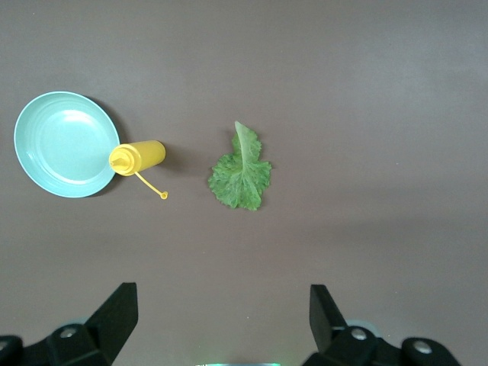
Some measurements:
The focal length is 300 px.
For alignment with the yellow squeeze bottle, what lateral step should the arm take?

6.1 in left.

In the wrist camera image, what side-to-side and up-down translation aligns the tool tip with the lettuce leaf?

0.0 in right; 0.6 in up.

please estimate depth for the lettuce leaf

22.5 in.

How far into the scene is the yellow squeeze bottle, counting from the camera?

16.8 in.

